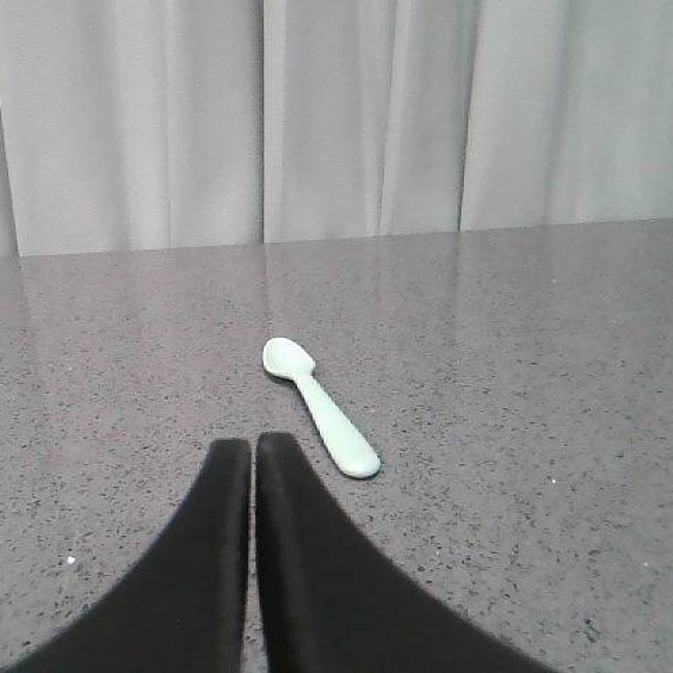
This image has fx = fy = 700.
how far do the fingers have to go forward to get to the small pale spoon
Answer in cm.
~31.4 cm.
How far must I translate sideways so my jaws align with the small pale spoon? Answer in cm.
Right 3.1 cm.
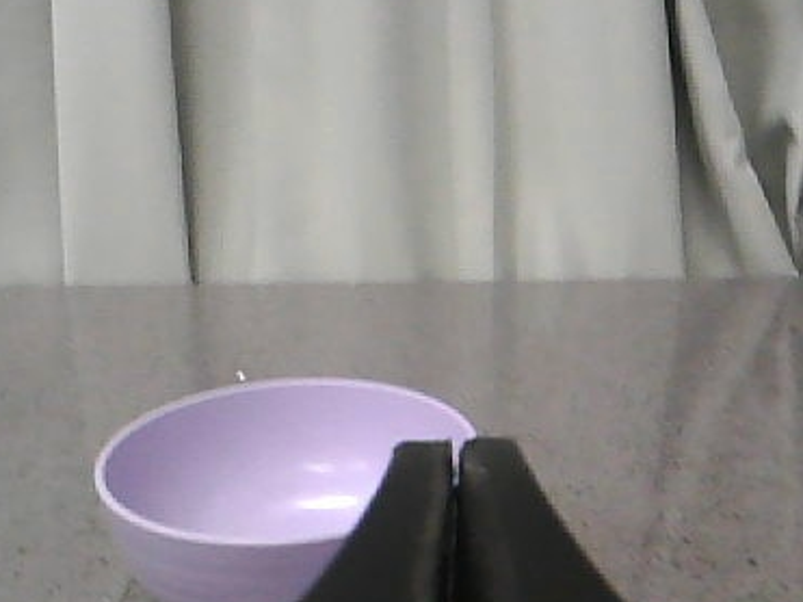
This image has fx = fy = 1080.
how far do the fingers have to go forward to get to the lavender bowl
Answer in cm.
~26.6 cm.
How far must I translate sideways so my jaws align with the lavender bowl? Answer in cm.
Left 8.6 cm.
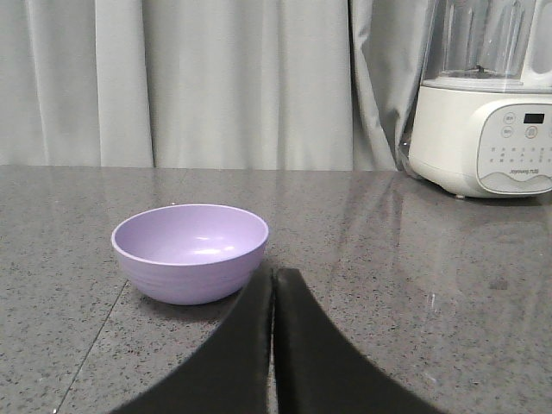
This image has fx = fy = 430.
how far do the fingers have to go forward to get to the lavender bowl
Answer in cm.
~27.7 cm.
How far must I translate sideways so my jaws align with the lavender bowl? Answer in cm.
Left 8.6 cm.
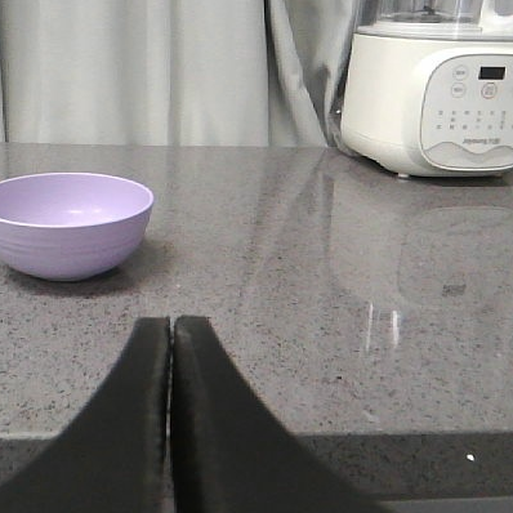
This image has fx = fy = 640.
how far do the fingers have to go forward to get to the lavender bowl
Answer in cm.
~40.7 cm.
How far must I translate sideways so my jaws align with the lavender bowl? Answer in cm.
Left 8.8 cm.
